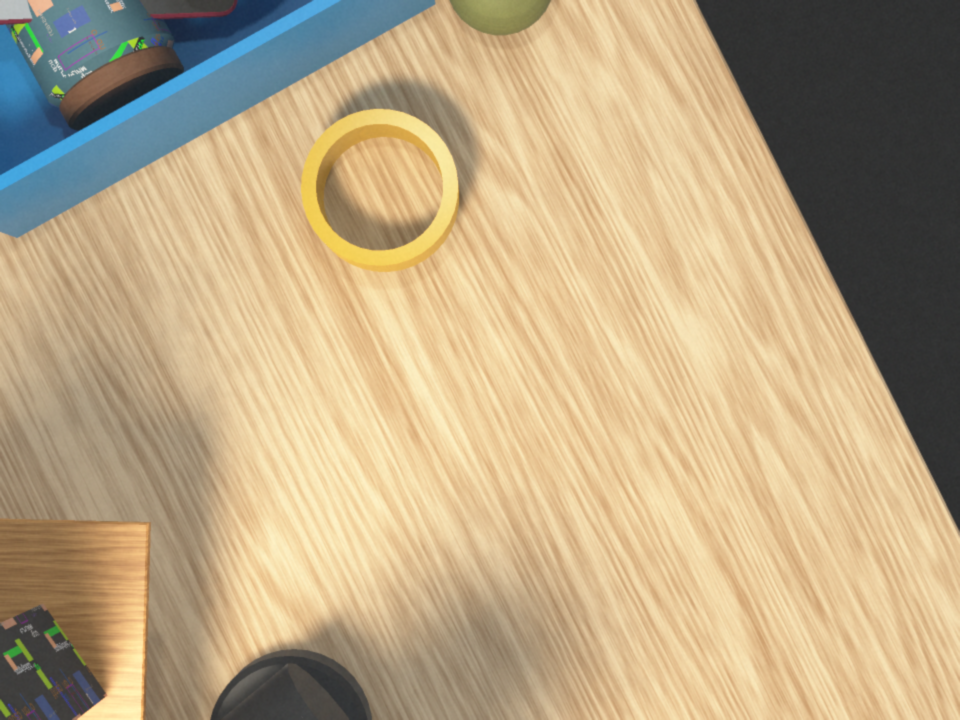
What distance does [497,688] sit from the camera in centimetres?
100.3

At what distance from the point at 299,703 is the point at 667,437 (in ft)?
0.940

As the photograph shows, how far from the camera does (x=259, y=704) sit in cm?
89.0

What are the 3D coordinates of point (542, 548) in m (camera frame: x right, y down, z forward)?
(0.039, 0.117, 1.006)

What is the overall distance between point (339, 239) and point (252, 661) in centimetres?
26.6

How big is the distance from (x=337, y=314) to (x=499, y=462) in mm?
137

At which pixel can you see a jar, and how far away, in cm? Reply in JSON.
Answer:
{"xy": [95, 55], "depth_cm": 92.7}

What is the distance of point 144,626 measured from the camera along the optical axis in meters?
0.826

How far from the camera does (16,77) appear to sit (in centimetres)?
101.1

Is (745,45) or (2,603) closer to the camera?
(2,603)

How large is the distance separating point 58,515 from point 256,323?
0.562 ft

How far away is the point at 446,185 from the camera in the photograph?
3.162ft

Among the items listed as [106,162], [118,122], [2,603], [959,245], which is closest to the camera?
[2,603]

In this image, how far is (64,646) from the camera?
0.812 metres

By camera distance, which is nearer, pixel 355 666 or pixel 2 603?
pixel 2 603

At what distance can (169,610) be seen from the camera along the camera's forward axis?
100.5cm

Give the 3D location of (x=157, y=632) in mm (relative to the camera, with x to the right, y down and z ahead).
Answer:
(-200, 169, 1004)

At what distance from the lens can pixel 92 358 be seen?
1009 millimetres
